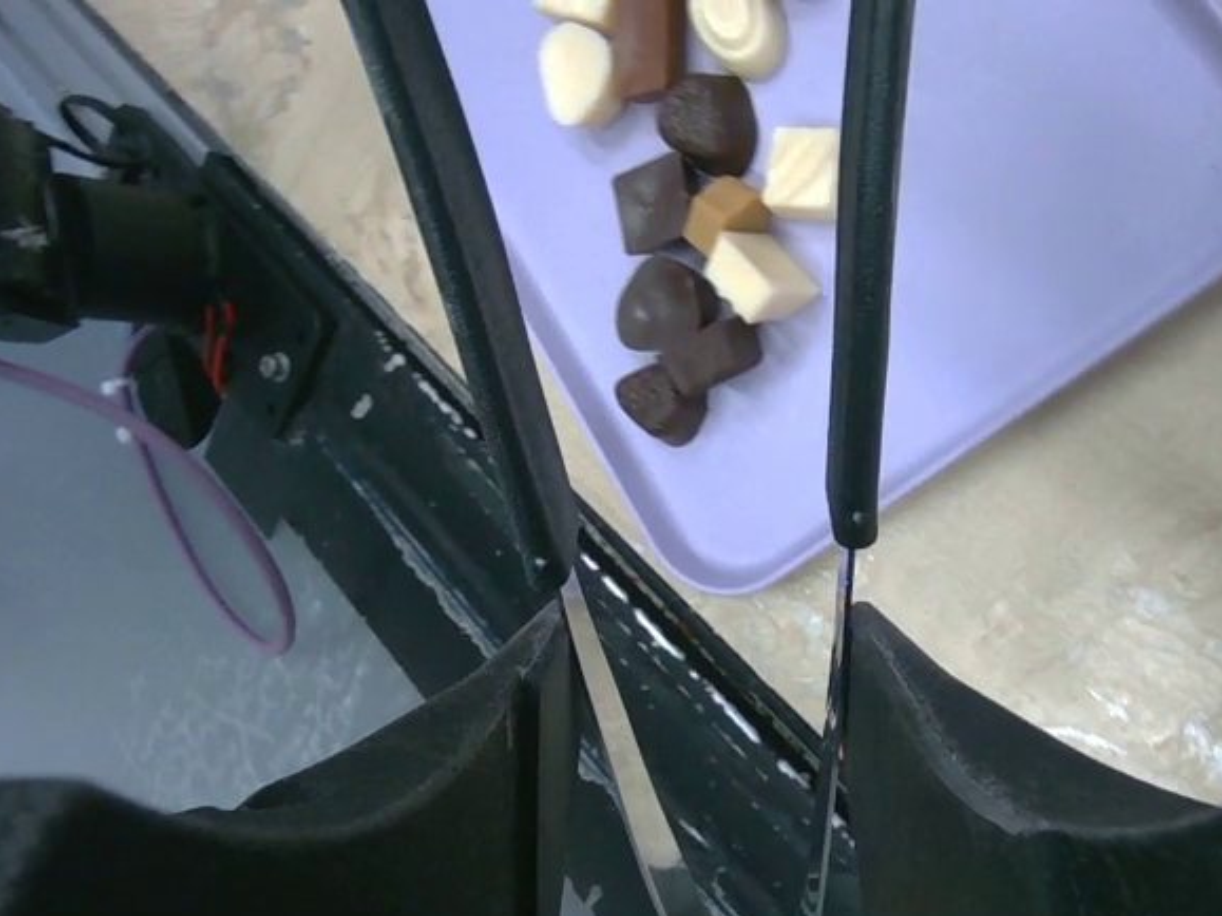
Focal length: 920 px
Which side, right or left, should the arm veer to deliberately nudge the tray at <1104, 136>?
Options: right | left
right

Which way does the tray at <1104, 136> travel if it's shoved outward, away from the photo's middle, left or right?
Options: left | right
right

